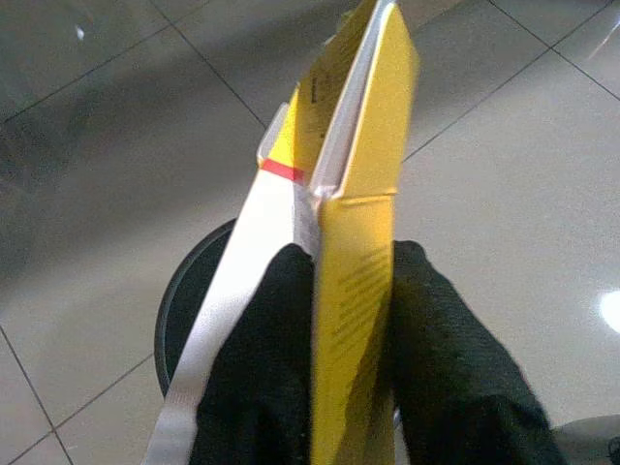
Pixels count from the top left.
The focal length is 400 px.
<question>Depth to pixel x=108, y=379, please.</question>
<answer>59.5 centimeters</answer>
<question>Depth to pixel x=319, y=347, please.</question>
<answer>6.2 centimeters</answer>
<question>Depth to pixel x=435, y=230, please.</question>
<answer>67.0 centimeters</answer>
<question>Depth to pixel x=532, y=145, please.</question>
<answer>72.5 centimeters</answer>
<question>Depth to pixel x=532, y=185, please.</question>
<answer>69.7 centimeters</answer>
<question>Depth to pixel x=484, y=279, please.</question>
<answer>64.2 centimeters</answer>
